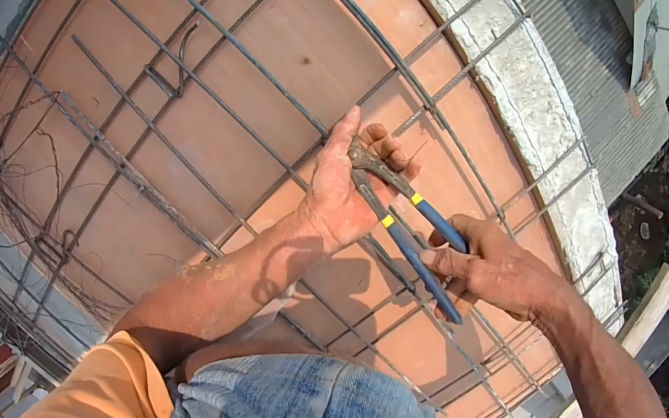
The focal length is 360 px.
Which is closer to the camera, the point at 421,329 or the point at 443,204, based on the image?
the point at 443,204

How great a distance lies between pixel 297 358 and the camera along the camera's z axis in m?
0.176

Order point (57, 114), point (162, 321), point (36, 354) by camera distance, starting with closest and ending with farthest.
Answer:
1. point (162, 321)
2. point (57, 114)
3. point (36, 354)

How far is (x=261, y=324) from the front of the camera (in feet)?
1.464

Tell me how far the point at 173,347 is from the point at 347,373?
21.3 centimetres

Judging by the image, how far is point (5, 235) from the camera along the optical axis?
1.204 feet

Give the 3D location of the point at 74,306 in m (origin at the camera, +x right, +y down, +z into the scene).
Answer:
(-0.399, 0.150, 0.439)

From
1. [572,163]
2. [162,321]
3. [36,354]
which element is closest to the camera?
[162,321]

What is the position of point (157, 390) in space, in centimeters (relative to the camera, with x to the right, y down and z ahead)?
(-10.9, 11.3, 18.5)

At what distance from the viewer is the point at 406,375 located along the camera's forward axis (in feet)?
1.867

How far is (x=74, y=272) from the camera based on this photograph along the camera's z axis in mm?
407

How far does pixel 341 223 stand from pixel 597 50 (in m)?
6.279

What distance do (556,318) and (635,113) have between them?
717.6cm

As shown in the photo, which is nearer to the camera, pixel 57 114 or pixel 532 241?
pixel 57 114

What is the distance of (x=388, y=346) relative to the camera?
543 millimetres

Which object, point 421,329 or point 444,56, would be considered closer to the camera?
point 444,56

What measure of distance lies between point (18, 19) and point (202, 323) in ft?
1.557

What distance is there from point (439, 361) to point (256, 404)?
1.685 ft

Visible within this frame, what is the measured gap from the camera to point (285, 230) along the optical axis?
13.37 inches

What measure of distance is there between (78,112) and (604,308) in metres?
0.981

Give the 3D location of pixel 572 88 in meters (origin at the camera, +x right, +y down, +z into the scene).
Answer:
(3.798, -1.923, 4.618)

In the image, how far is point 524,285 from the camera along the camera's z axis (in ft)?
0.820

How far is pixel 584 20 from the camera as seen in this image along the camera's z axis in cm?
400.6
